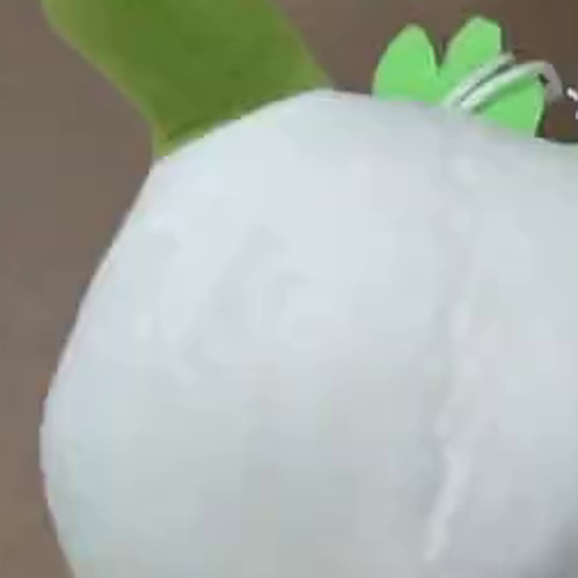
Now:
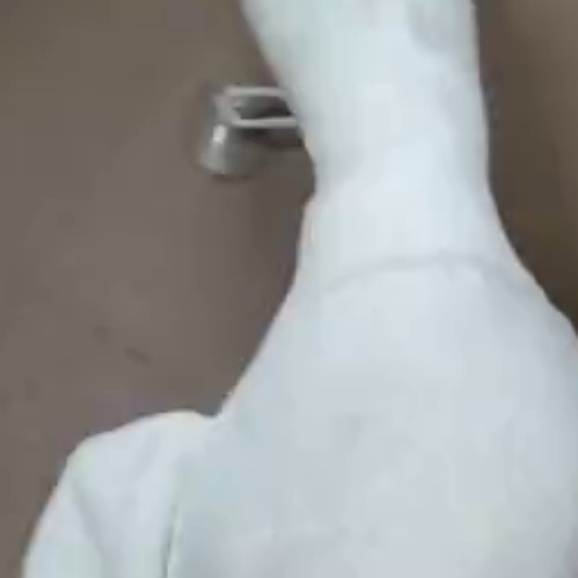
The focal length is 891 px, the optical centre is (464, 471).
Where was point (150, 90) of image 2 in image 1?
out of view
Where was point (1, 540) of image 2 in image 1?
out of view
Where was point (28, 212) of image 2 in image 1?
out of view
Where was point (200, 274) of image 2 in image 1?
out of view
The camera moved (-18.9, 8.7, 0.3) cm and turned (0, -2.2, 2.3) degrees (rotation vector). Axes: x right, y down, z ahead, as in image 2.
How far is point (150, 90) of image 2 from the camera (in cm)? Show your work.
In image 1: out of view, so can't triangulate
Depth by eye ≈ 22.3 cm
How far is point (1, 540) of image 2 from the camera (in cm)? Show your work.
In image 1: out of view, so can't triangulate
Depth by eye ≈ 21.7 cm
